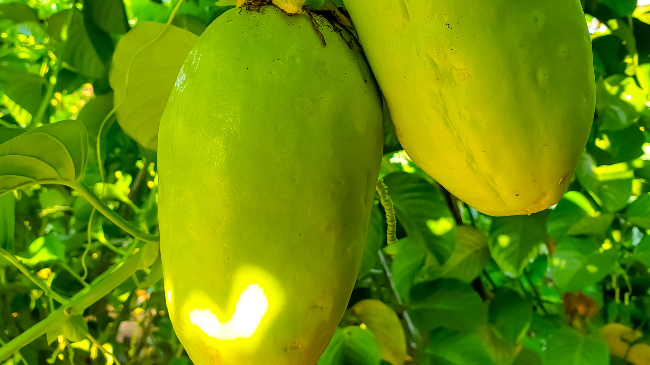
Compute the norm of the vector from the green fruit @ column 464, row 2 to the large green leaf @ column 147, row 76. No need to be exact. Spell it out.
thirty centimetres
Pixel column 407, row 93 from the curled tendril @ column 387, row 211, distance? No need to be exact. Spell it out.
thirteen centimetres
Is the green fruit @ column 464, row 2 or is the curled tendril @ column 387, row 211 the farther one from the camera?
the curled tendril
depth from camera for pixel column 66, row 139
No need to be exact. Spell it out.
fifty-three centimetres
